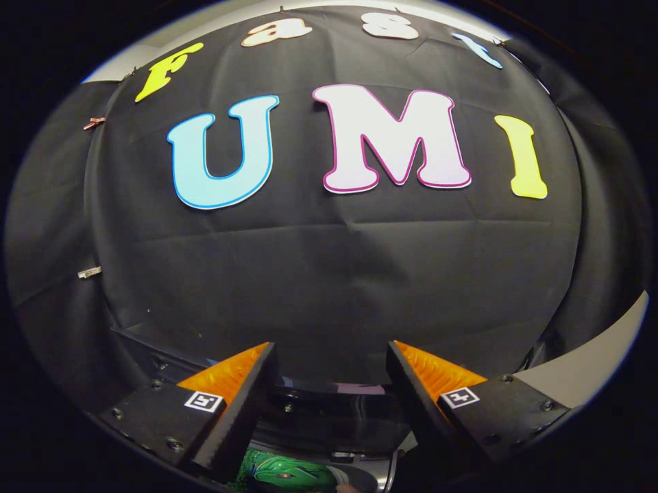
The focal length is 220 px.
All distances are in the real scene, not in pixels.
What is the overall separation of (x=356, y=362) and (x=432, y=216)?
1.562 ft

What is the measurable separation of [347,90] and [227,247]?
20.16 inches

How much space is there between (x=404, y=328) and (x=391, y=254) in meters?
0.23

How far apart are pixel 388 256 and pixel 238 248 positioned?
0.34 metres

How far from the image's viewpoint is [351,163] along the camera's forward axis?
0.44m

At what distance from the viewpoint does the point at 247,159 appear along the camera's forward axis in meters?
0.45

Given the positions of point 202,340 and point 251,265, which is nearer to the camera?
point 251,265

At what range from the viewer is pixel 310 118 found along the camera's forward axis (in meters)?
0.42

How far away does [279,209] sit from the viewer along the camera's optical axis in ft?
1.54

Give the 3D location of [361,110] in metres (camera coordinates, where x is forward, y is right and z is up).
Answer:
(0.410, 0.070, 0.350)

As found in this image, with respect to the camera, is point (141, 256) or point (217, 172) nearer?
point (217, 172)

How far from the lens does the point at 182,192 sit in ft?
1.53

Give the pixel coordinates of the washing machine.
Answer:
(334, 410)

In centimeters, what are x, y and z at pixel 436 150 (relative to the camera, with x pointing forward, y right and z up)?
(42.0, 23.8, 24.9)

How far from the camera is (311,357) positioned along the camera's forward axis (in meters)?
0.54

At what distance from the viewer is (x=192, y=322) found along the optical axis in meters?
0.55

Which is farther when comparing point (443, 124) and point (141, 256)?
point (141, 256)

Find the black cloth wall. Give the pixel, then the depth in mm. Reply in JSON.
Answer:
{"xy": [327, 274], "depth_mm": 492}

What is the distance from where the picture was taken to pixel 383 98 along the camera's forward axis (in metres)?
0.40
